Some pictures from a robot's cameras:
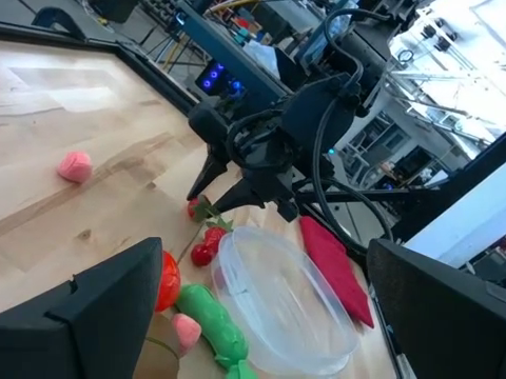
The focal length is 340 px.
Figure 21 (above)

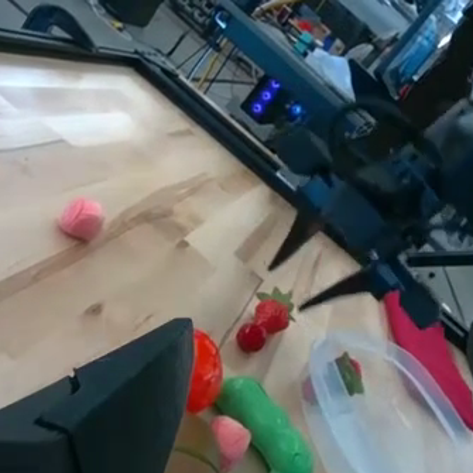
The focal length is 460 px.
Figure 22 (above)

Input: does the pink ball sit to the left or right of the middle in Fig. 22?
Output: left
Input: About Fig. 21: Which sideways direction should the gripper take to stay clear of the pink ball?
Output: right
